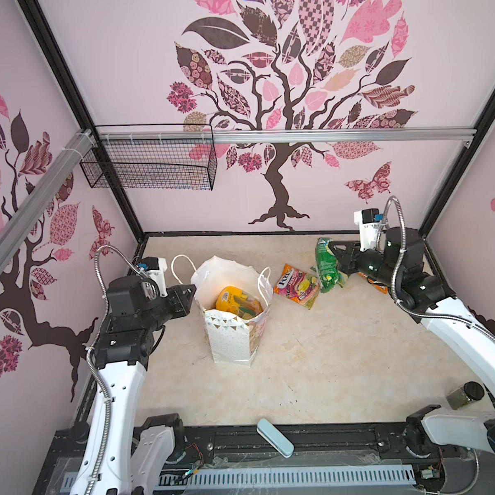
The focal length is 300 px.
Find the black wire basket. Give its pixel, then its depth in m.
(183, 155), 0.968 m
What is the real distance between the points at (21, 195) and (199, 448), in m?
0.727
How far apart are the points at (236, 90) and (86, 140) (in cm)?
45.4
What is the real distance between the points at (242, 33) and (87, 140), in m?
0.522
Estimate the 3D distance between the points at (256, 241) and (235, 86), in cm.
55.7
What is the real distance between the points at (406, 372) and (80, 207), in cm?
107.6
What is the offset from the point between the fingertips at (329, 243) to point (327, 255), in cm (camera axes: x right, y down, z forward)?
-0.5, 2.9, -0.1
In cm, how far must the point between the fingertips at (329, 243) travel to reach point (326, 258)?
3.8
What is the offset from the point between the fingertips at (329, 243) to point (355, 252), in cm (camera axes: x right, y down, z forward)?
3.6, 2.4, -9.8
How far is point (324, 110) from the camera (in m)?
0.910
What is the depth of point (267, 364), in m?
0.896
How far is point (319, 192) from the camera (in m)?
1.157
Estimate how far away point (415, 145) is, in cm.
101.5
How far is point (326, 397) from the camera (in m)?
0.833
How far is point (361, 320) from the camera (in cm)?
98.6
